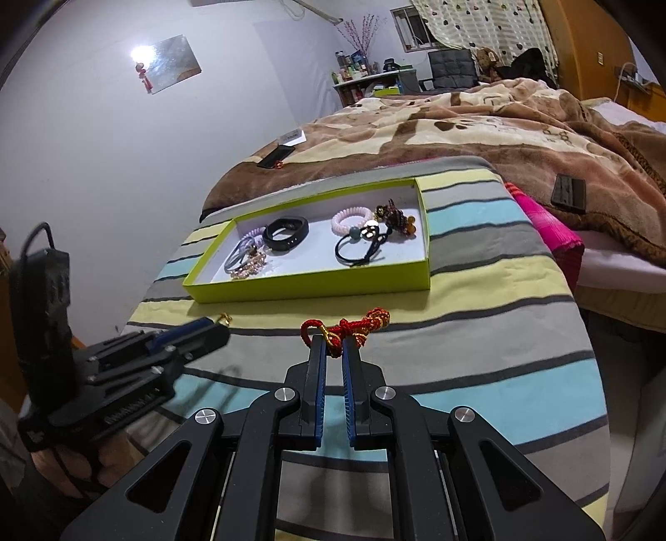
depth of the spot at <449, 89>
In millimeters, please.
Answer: 1530 mm.
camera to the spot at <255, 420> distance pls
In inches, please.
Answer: 2.5 in.
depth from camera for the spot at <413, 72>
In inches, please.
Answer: 69.7 in.
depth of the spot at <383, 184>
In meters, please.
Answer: 0.294 m.
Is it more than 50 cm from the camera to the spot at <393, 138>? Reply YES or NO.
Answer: YES.
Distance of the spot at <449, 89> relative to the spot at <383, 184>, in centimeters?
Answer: 213.2 cm.
